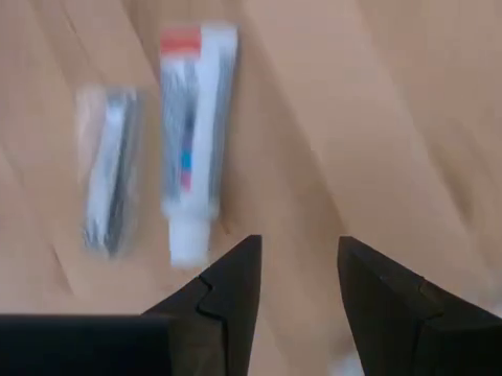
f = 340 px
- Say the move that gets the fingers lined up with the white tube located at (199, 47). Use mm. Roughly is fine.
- left by 44 millimeters, up by 62 millimeters
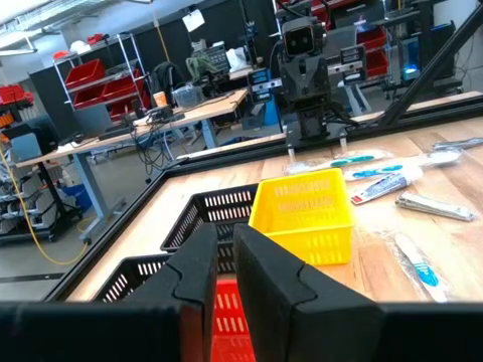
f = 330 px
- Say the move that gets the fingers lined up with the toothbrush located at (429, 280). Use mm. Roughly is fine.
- right by 202 millimeters, down by 127 millimeters
